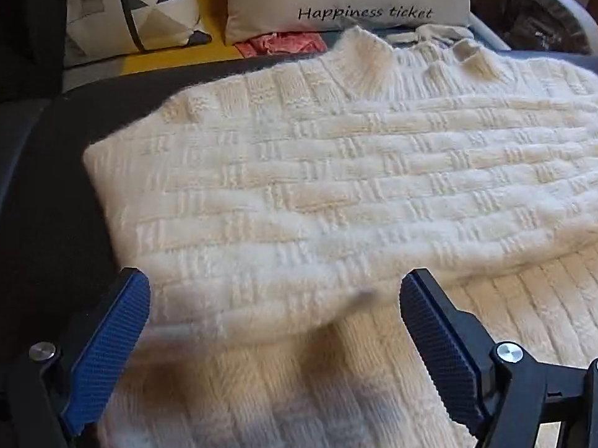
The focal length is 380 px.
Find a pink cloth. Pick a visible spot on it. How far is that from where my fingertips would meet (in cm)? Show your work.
Where the fingertips would meet: pixel (270, 270), depth ~ 13.1 cm
Pink cloth: pixel (276, 43), depth ~ 63.8 cm
Ahead = object depth - fingertip depth = 63.8 - 13.1 = 50.7 cm
Right of the fingertips ~ 0.9 cm
Down from the fingertips ~ -25.9 cm
Straight-line distance = sqrt(ahead**2 + right**2 + down**2) = sqrt(50.7**2 + 0.9**2 + (-25.9)**2) = 56.9 cm
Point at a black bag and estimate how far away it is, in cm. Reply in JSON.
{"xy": [7, 43], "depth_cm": 48.6}
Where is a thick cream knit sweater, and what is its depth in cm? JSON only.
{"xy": [276, 419], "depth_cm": 12.2}
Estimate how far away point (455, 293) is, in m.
0.154
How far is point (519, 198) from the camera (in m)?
0.163
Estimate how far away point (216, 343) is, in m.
0.126
